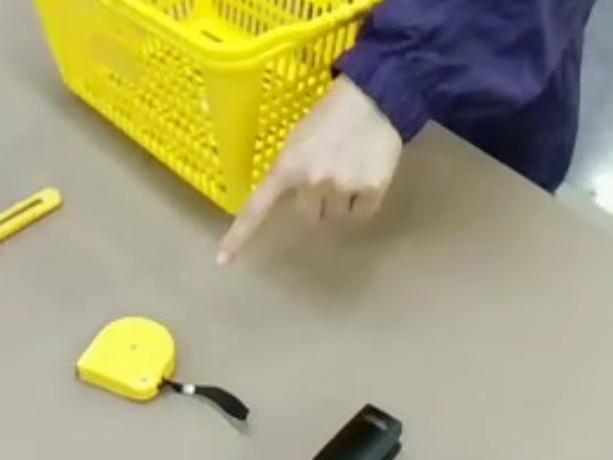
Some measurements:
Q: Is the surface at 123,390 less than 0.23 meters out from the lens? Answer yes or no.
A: no
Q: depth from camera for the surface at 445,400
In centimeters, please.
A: Around 58.4 centimeters.
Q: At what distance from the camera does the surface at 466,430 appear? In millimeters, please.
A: Estimated at 567 millimeters.
